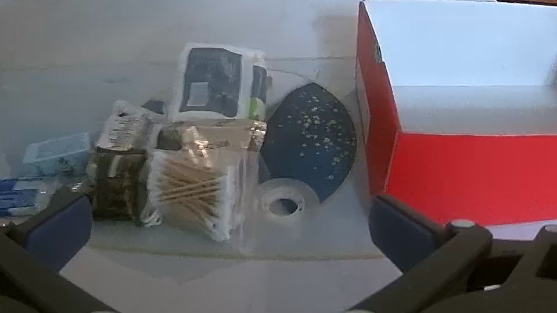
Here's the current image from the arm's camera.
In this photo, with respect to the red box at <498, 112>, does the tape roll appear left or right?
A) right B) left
B
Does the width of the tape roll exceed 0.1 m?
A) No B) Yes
A
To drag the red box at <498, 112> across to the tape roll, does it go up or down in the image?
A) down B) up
A
